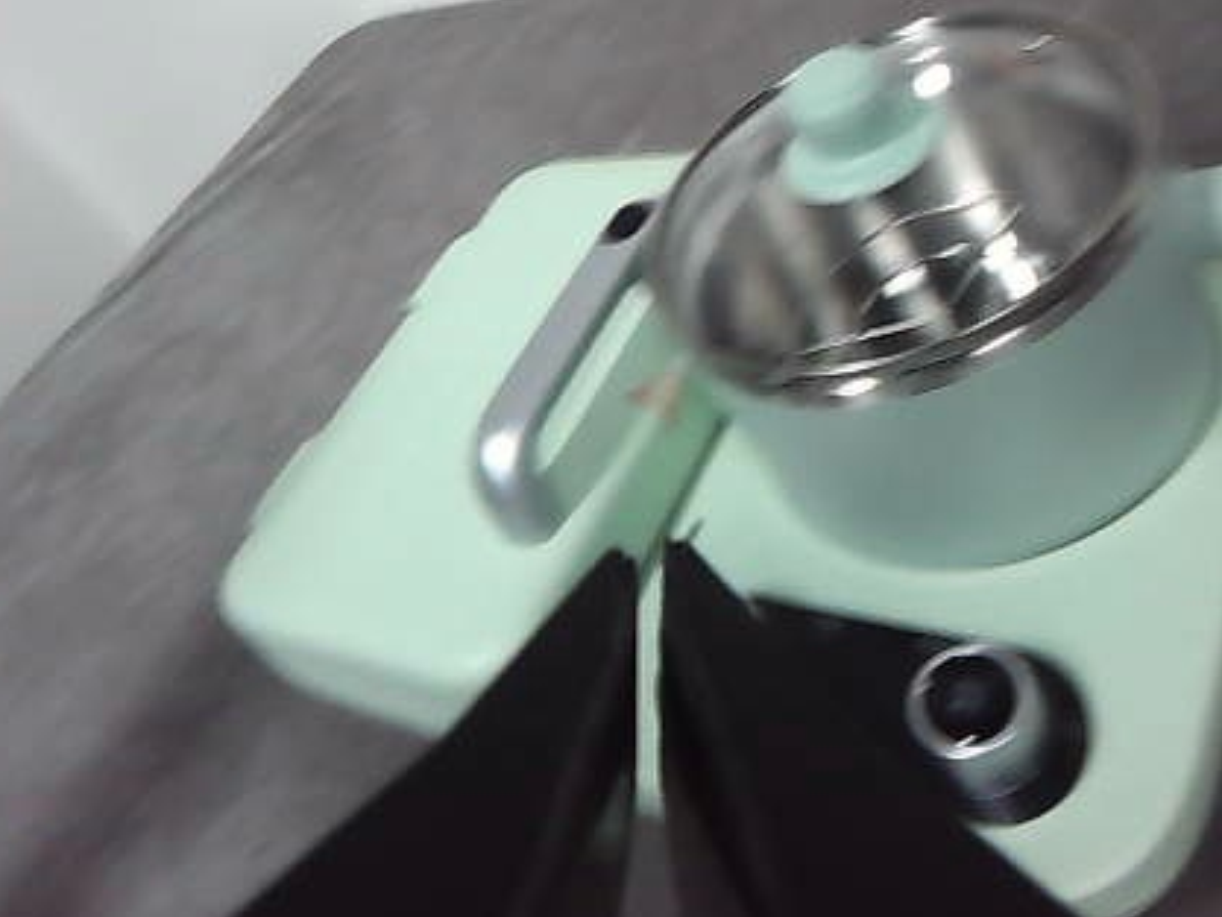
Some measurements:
the lid, width
Use cm.
Just about 9.7 cm.

what is distance of the lid to the camera
Use cm.
Somewhere near 38.8 cm.

Report the longest visible dimension of the lid. Use cm.
Around 15.2 cm long.

